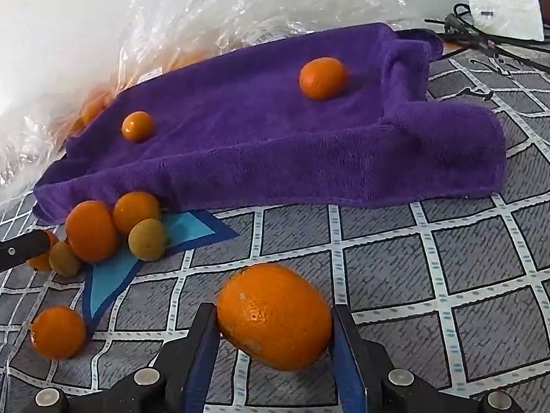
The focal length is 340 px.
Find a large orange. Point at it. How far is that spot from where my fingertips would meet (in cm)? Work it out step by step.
Where the fingertips would meet: at (276, 320), depth ≈ 12.9 cm
Large orange: at (274, 314), depth ≈ 9.7 cm
Forward = object depth − fingertip depth = 9.7 − 12.9 = -3.2 cm
Right of the fingertips ≈ -0.1 cm
Down from the fingertips ≈ -1.1 cm
Straight-line distance = √(forward² + right² + down²) = √((-3.2)² + (-0.1)² + (-1.1)²) = 3.4 cm
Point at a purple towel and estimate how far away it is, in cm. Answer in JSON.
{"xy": [268, 156], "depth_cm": 17.6}
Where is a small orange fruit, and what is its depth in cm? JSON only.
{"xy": [91, 235], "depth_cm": 19.5}
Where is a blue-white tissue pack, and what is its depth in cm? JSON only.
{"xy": [506, 7], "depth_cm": 24.6}
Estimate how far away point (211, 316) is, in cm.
10.3
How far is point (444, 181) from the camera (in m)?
0.151
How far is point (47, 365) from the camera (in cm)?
16.1
